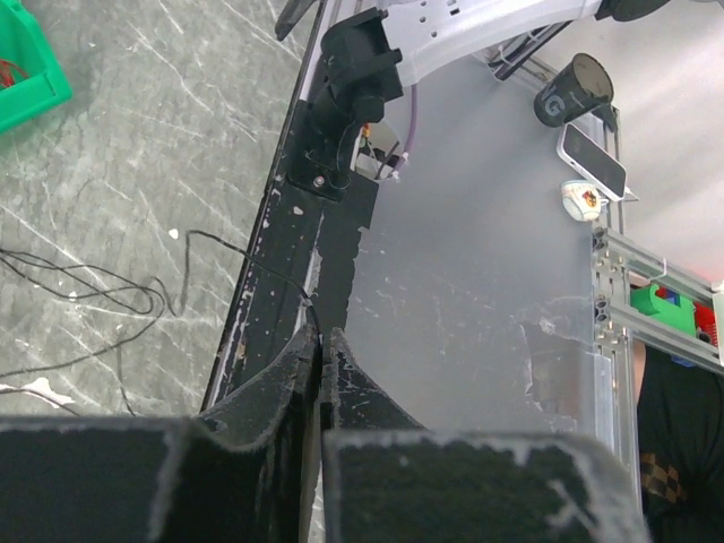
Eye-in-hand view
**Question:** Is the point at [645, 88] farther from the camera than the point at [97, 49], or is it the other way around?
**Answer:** point at [645, 88]

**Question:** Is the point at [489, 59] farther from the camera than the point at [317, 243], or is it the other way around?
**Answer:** point at [489, 59]

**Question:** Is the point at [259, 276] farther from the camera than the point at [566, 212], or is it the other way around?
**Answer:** point at [566, 212]

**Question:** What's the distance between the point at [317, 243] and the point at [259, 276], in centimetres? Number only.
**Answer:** 7.7

